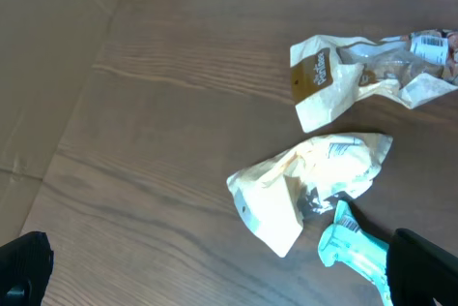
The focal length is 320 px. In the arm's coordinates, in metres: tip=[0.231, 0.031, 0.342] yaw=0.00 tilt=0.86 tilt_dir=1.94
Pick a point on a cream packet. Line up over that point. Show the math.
Cream packet: at (411, 67)
Where the gripper would land: (303, 250)
Offset right in the picture ≈ 0.149 m
Offset up in the picture ≈ 0.206 m
Picture right, in the arm's axes = (cos(yaw), sin(yaw)) = (cos(0.00), sin(0.00)) = (1.000, 0.000)
Picture up, in the arm's axes = (-sin(yaw), cos(yaw)) = (0.000, 1.000)
Move = offset right * picture right + offset up * picture up = 0.149 * (1.000, 0.000) + 0.206 * (0.000, 1.000) = (0.149, 0.206) m
New position = tip + move = (0.231, 0.031) + (0.149, 0.206) = (0.380, 0.237) m
Length of the move = sqrt(0.149^2 + 0.206^2) = 0.254 m
Lined up to begin with (within 0.02 m)? 0.254 >= 0.02, so no
